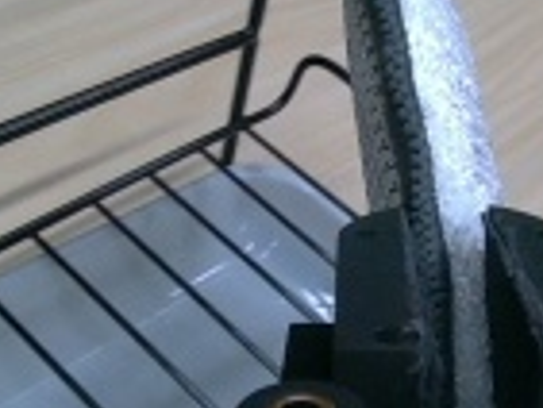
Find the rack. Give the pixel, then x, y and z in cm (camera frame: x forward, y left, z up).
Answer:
(36, 117), at (18.9, 5.0, 1.9)

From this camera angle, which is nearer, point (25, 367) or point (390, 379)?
point (390, 379)

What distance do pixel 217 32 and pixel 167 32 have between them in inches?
0.77

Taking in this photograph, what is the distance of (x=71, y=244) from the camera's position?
0.224m

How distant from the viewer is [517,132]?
32.7 cm

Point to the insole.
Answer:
(425, 90)

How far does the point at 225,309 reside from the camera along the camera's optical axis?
219 mm

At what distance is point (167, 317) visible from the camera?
216 mm

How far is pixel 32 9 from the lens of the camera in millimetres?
323

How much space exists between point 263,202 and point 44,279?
6.2 cm

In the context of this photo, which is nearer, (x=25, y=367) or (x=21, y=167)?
(x=25, y=367)

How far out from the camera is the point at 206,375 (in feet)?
0.682

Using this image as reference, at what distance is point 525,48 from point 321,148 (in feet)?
0.441

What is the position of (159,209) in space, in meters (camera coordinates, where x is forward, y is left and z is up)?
(0.234, 0.030, -0.002)

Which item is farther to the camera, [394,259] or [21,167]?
[21,167]

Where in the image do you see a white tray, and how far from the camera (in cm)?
(1,394), 20.0 cm

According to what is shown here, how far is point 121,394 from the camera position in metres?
0.204

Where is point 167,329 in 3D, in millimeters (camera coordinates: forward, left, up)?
(214, 25, -32)

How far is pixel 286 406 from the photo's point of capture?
0.236 ft
